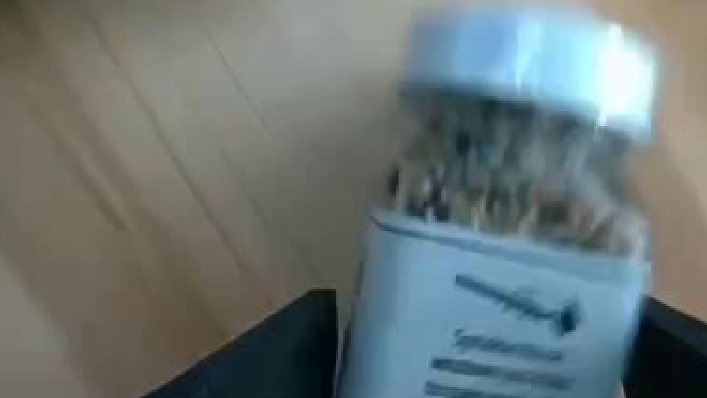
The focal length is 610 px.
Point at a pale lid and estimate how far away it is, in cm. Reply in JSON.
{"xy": [557, 61], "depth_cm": 9.0}
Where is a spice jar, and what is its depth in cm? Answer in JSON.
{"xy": [505, 271], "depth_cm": 8.2}
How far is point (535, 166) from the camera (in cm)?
8.8
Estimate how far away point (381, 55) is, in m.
0.126
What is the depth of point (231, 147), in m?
0.123
